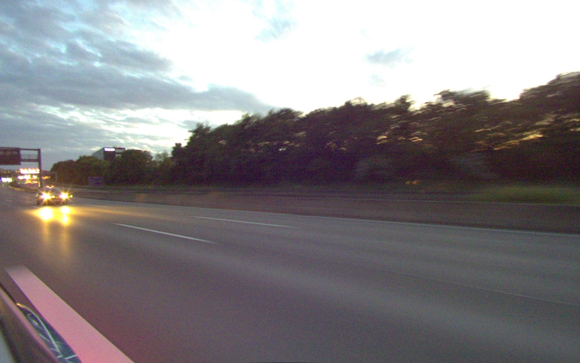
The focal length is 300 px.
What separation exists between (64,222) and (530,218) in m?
17.8

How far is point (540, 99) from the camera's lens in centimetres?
3188

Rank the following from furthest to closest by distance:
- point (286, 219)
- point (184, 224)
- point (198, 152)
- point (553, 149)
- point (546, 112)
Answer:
point (198, 152) > point (546, 112) > point (553, 149) > point (286, 219) > point (184, 224)

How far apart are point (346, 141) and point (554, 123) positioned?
2310 cm

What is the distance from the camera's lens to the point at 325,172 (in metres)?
44.8

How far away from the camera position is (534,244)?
7185 millimetres

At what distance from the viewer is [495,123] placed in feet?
114

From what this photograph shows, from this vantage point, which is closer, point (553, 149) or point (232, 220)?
point (232, 220)

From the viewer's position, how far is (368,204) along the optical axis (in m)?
13.4

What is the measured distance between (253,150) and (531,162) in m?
46.0

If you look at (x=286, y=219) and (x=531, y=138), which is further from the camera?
(x=531, y=138)

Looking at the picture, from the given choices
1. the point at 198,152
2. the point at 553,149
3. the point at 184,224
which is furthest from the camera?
the point at 198,152

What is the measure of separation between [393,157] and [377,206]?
91.7 ft

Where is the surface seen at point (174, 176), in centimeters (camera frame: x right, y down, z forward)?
(-2819, -94, 7669)

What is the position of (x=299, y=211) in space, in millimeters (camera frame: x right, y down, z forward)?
(715, 1589, 15793)

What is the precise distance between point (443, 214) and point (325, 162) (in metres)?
33.1

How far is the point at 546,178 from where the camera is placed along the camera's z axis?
28675 millimetres

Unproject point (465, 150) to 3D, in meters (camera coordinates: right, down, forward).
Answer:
(20.61, -3.30, 34.50)

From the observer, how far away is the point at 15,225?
12.0 metres

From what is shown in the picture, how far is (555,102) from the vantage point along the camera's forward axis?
29.8 metres

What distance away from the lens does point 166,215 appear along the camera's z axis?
52.1 ft

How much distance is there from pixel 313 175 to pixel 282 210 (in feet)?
96.9

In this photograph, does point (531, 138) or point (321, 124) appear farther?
point (321, 124)
